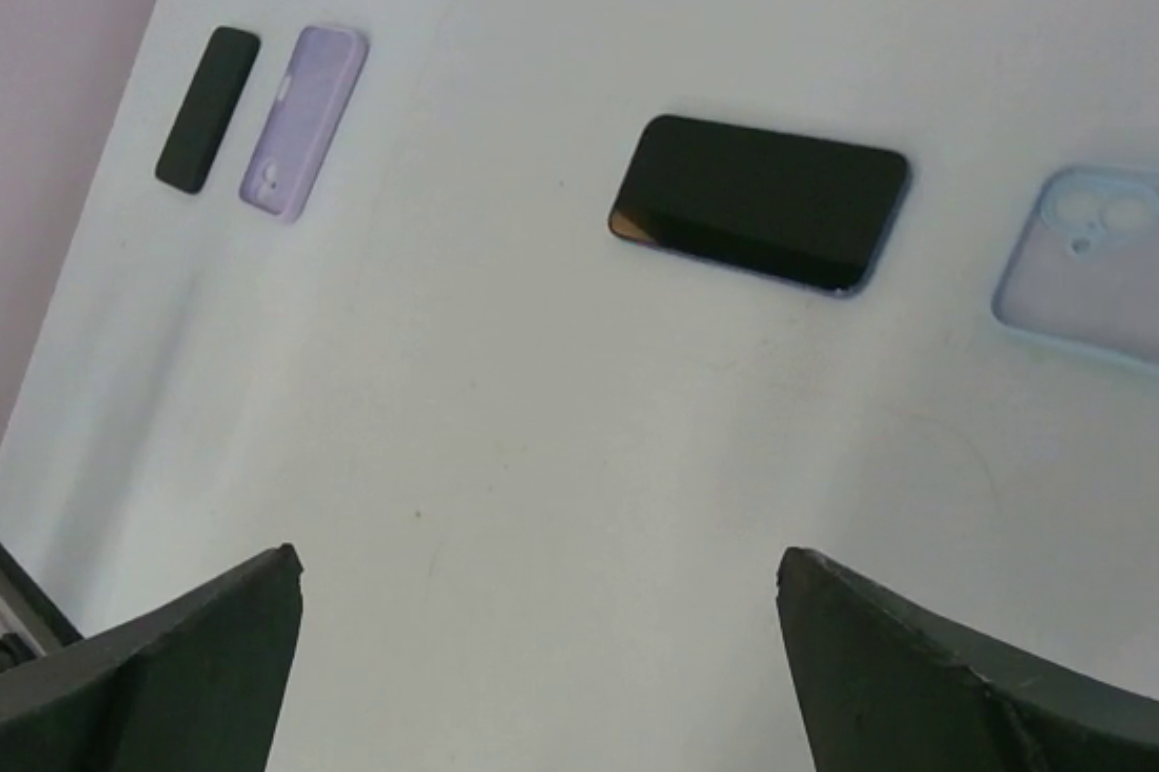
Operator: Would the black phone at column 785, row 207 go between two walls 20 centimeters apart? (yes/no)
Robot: Yes.
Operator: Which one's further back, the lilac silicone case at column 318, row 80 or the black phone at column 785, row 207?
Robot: The lilac silicone case.
